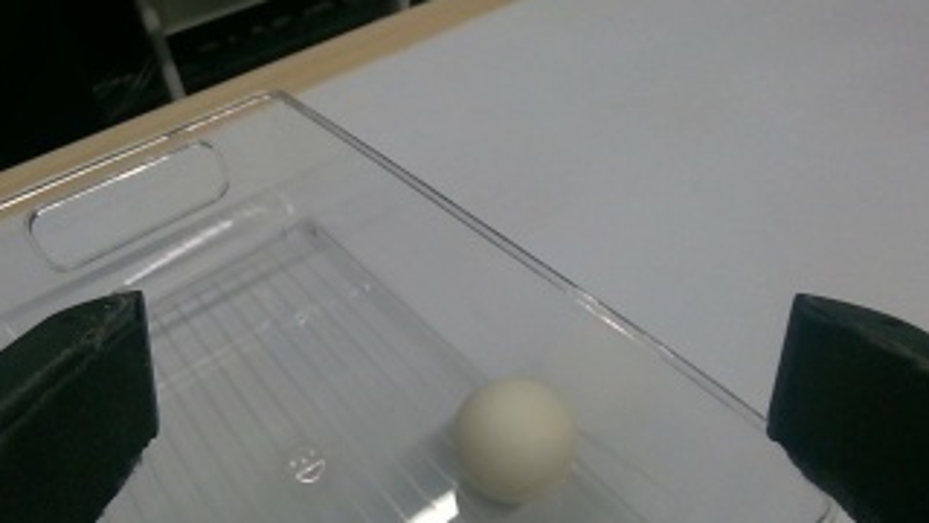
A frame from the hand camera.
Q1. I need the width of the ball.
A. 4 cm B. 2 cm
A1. A. 4 cm

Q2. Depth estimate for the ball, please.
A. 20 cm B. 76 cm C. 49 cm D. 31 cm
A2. A. 20 cm

